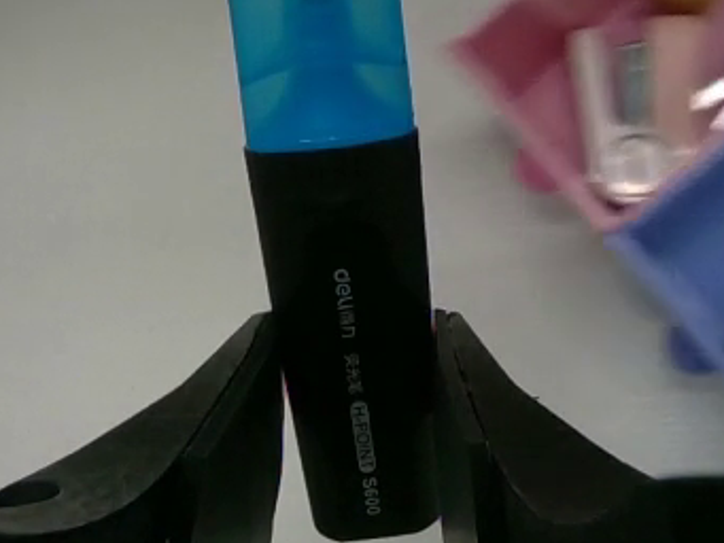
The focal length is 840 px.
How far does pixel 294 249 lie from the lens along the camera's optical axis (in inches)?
5.12

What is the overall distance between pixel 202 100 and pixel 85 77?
67 millimetres

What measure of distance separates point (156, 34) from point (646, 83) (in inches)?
8.76

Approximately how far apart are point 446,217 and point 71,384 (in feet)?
0.625

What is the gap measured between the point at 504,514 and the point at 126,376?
1.089 feet

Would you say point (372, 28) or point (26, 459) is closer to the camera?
point (372, 28)

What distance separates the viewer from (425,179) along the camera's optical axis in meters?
0.325

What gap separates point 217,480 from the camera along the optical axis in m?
0.084

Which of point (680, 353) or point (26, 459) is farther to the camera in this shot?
point (26, 459)

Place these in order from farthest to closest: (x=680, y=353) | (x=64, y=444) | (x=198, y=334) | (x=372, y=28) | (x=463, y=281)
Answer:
(x=64, y=444)
(x=198, y=334)
(x=463, y=281)
(x=680, y=353)
(x=372, y=28)

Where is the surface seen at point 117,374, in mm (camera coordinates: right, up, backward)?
(-107, -45, -377)

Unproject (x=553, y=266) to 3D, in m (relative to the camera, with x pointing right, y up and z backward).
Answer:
(0.070, 0.002, -0.304)

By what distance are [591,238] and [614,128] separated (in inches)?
1.79

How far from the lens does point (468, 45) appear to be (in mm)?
249

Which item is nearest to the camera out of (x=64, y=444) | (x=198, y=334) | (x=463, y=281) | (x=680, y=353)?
(x=680, y=353)

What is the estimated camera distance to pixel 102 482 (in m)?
0.079

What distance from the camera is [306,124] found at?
12.3 centimetres

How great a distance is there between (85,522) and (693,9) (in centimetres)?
26.2

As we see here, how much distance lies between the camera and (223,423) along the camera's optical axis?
9.5 cm

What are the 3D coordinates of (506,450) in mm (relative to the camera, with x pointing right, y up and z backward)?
(15, -18, -85)

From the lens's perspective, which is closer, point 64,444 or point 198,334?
point 198,334

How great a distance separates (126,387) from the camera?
375 mm

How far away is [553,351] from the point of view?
303 mm
